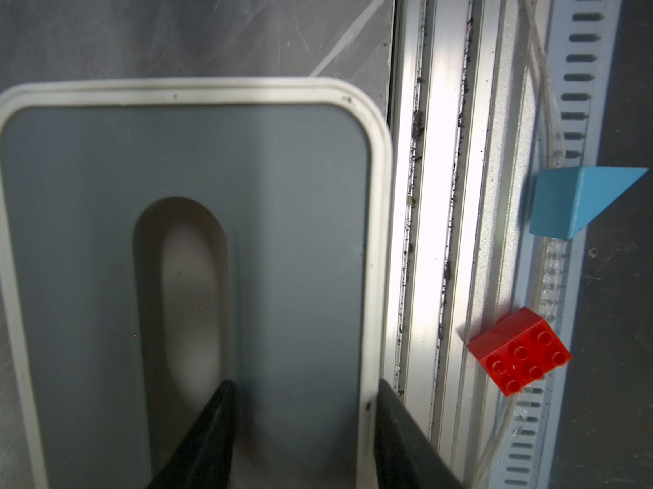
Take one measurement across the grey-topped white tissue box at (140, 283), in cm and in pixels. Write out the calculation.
Actual size ≈ 11.4 cm
Edge pixels: (1, 283), (383, 283)
Size in pixels = 383 - 1 = 382 px
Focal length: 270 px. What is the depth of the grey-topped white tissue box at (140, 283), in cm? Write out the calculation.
Distance = focal length · actual size / size in pixels = 270 · 11.4 / 382 = 8.1 cm
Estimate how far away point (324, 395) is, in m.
0.080
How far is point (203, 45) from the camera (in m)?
0.186
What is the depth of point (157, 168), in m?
0.077
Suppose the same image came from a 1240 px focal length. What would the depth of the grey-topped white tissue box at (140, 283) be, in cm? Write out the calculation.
Distance = focal length · actual size / size in pixels = 1240 · 11.4 / 382 = 37.0 cm
